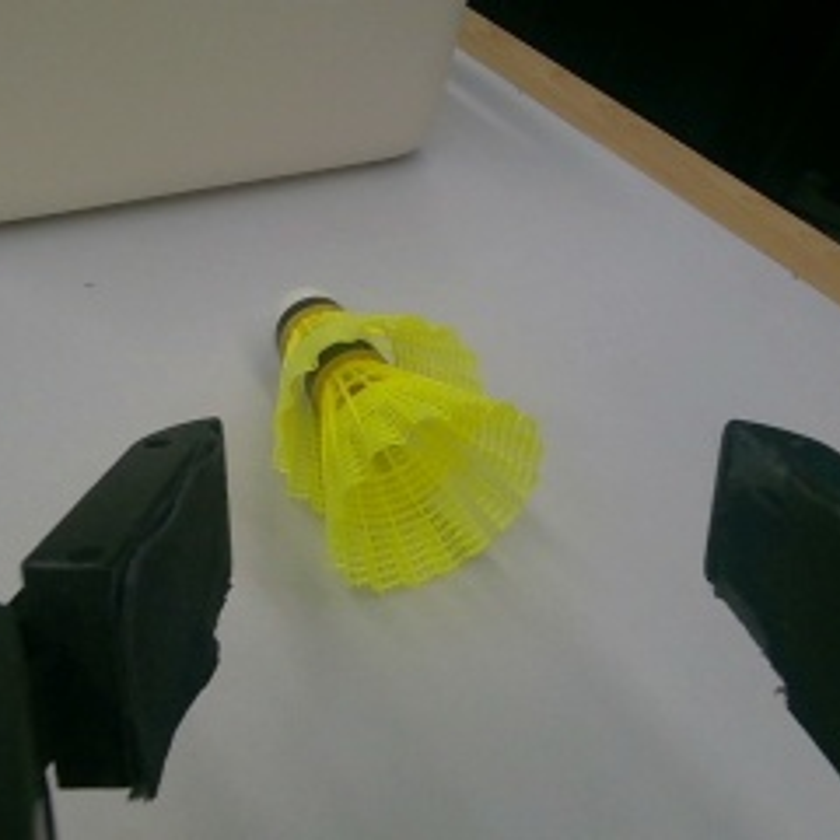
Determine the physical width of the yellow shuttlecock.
My estimate is 64 mm.

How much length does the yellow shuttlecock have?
around 96 mm

